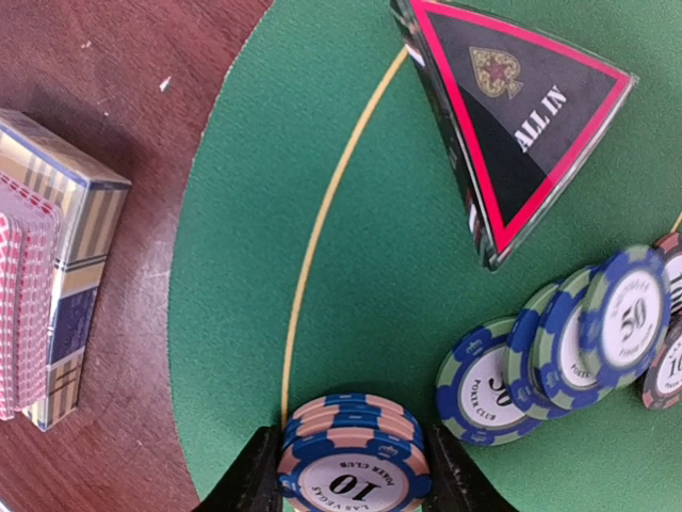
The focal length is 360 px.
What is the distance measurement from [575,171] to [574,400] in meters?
0.060

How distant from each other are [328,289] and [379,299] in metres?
0.013

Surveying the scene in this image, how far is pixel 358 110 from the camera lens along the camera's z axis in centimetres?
8.1

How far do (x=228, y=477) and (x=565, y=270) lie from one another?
0.315 feet

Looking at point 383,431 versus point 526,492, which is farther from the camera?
point 526,492

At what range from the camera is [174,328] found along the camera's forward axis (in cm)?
9.2

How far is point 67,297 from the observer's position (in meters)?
0.078

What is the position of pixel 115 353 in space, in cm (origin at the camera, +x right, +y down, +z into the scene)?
(-7.4, 3.2, 9.6)

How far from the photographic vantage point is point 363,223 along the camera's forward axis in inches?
3.34

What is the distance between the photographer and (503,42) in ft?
0.220

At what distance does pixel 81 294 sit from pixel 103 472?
0.274 feet

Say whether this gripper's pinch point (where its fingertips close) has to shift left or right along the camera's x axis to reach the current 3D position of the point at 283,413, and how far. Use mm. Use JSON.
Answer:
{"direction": "left", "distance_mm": 19}

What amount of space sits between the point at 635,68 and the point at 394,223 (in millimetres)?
90

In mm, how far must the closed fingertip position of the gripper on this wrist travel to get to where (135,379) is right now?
71

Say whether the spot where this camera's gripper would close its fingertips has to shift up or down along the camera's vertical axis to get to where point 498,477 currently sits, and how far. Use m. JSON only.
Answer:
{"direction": "down", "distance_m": 0.018}

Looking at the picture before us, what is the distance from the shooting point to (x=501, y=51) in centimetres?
6.7

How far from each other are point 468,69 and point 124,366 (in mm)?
127

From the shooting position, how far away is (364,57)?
0.259ft

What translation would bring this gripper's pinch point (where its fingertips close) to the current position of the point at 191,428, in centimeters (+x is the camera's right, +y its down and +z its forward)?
(-5.0, 0.0, 0.5)

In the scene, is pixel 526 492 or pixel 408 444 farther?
pixel 526 492

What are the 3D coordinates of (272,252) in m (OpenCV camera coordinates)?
(-0.018, 0.000, 0.087)

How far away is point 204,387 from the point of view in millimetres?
94

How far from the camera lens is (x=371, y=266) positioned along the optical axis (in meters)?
0.086

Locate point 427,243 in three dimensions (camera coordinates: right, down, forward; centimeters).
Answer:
(1.9, -0.2, 8.5)
